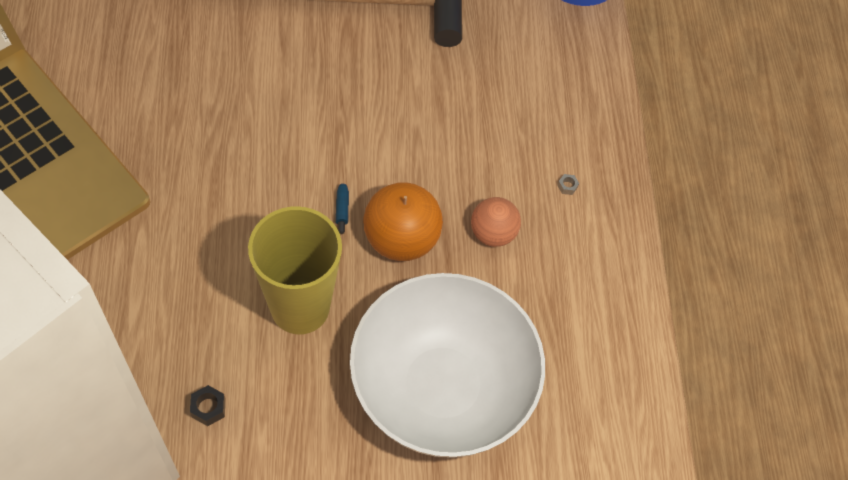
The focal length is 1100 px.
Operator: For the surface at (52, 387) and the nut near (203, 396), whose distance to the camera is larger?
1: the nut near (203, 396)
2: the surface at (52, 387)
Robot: 1
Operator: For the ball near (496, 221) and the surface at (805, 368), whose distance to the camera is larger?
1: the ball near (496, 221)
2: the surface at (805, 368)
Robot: 2
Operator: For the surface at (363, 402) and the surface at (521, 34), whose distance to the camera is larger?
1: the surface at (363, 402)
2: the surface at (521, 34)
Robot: 2
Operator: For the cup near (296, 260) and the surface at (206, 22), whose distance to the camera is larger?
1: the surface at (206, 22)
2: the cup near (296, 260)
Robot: 1
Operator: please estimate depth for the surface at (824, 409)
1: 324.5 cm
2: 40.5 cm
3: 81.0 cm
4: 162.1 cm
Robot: 4
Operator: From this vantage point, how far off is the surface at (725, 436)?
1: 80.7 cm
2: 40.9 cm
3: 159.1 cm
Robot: 3
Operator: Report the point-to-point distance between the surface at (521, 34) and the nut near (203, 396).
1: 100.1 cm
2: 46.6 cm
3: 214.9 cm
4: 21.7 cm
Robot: 2
